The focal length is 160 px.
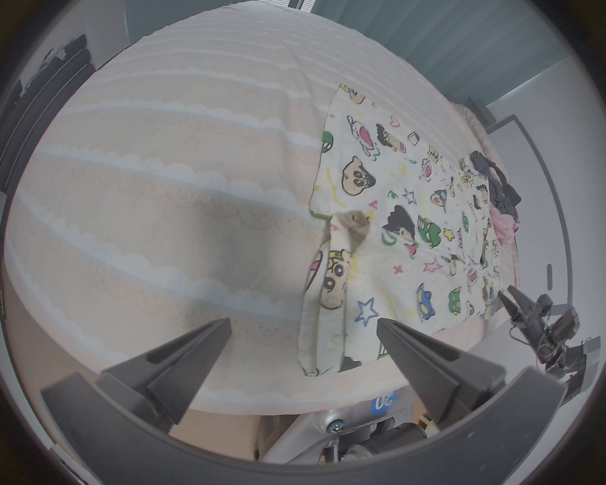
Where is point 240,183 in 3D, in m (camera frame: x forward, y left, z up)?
(0.117, 0.048, 0.046)

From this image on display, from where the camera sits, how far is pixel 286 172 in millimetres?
132

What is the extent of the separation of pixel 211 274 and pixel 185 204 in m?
0.05

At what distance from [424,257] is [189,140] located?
0.26 m

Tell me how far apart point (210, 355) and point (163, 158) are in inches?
5.74

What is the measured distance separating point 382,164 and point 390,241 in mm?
110

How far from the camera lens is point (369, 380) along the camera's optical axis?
0.389ft

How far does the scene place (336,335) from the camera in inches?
3.96

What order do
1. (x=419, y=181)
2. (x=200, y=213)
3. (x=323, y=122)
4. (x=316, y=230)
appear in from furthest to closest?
(x=419, y=181)
(x=323, y=122)
(x=316, y=230)
(x=200, y=213)

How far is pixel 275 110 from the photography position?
0.15 meters

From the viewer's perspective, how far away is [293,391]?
0.321ft

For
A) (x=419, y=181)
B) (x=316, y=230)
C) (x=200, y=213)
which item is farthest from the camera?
(x=419, y=181)

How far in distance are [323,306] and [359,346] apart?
0.157ft

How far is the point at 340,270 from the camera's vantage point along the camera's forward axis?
11.2cm

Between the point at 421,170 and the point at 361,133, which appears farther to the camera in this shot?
the point at 421,170

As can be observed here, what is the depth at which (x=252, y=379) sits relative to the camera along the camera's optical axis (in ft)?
0.30

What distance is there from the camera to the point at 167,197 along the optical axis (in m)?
0.10

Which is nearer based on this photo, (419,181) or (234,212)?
(234,212)

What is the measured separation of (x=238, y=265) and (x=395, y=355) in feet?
0.36

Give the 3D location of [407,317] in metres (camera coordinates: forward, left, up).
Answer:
(0.121, -0.092, -0.066)

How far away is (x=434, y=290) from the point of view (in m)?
0.14

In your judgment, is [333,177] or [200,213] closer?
[200,213]

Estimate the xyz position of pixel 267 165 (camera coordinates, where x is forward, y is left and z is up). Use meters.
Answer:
(0.128, 0.029, 0.065)
